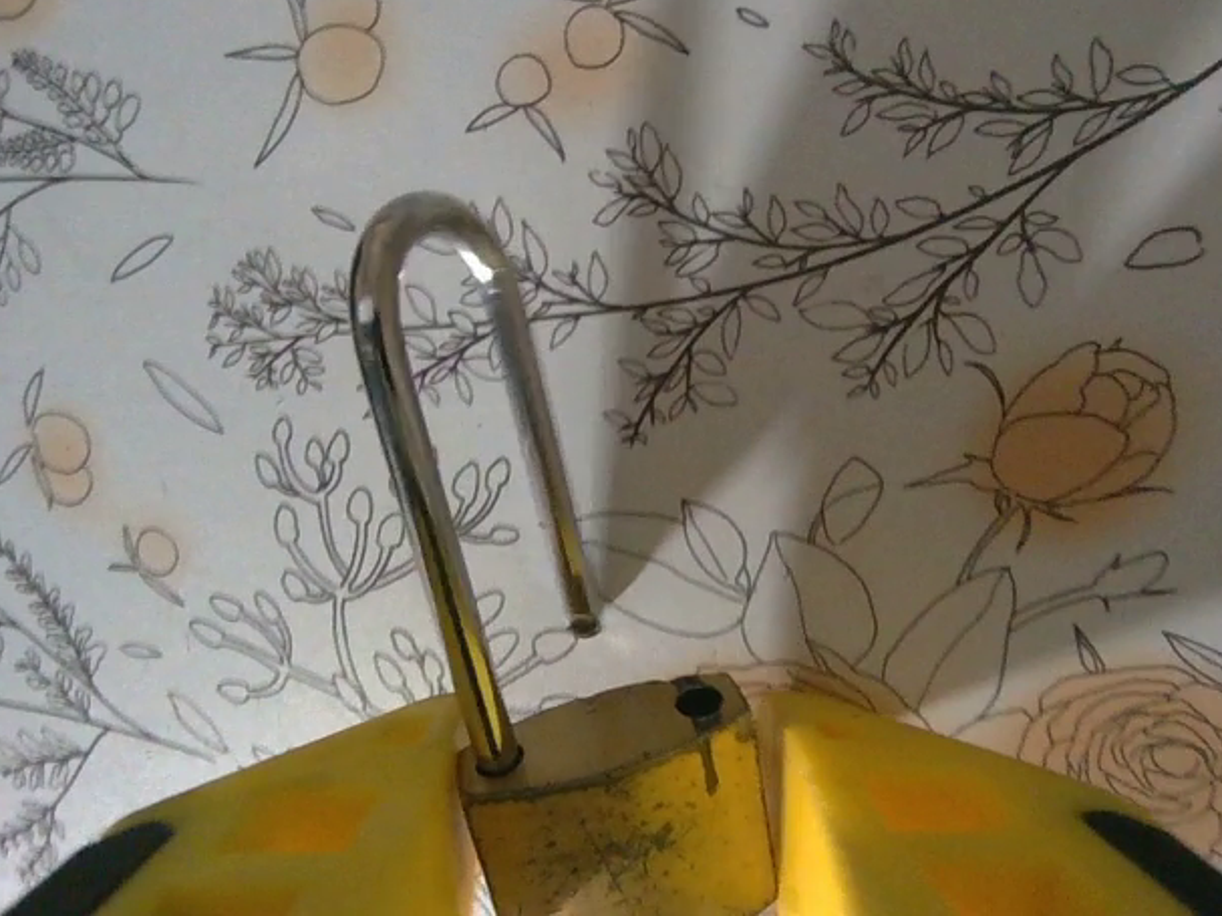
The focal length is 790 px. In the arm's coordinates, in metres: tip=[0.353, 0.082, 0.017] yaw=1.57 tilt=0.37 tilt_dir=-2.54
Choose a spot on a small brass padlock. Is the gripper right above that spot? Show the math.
Small brass padlock: pixel (617, 804)
Going straight down, the gripper lands at: (621, 731)
Offset right in the picture ≈ 0.003 m
Offset up in the picture ≈ 0.000 m
Picture right, in the arm's axes = (cos(yaw), sin(yaw)) = (cos(1.57), sin(1.57)) = (0.001, 1.000)
Picture up, in the arm's axes = (-sin(yaw), cos(yaw)) = (-1.000, 0.001)
Move = offset right × picture right + offset up × picture up = 0.003 × (0.001, 1.000) + 0.000 × (-1.000, 0.001) = (0.000, 0.003) m
Goal = tip + move = (0.353, 0.082) + (0.000, 0.003) = (0.353, 0.085) m
Length of the move = √(0.000² + 0.003²) = 0.003 m
Lined up (within 0.02 m)? 0.003 < 0.02, so yes
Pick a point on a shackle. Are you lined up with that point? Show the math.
Shackle: pixel (419, 216)
Going straight down, the gripper lands at: (621, 731)
Offset right in the picture ≈ -0.020 m
Offset up in the picture ≈ 0.059 m
Picture right, in the arm's axes = (cos(yaw), sin(yaw)) = (cos(1.57), sin(1.57)) = (0.001, 1.000)
Picture up, in the arm's axes = (-sin(yaw), cos(yaw)) = (-1.000, 0.001)
Move = offset right × picture right + offset up × picture up = -0.020 × (0.001, 1.000) + 0.059 × (-1.000, 0.001) = (-0.059, -0.020) m
Goal = tip + move = (0.353, 0.082) + (-0.059, -0.020) = (0.294, 0.062) m
Length of the move = √((-0.059)² + (-0.020)²) = 0.062 m
Lined up (within 0.02 m)? 0.062 ≥ 0.02, so no
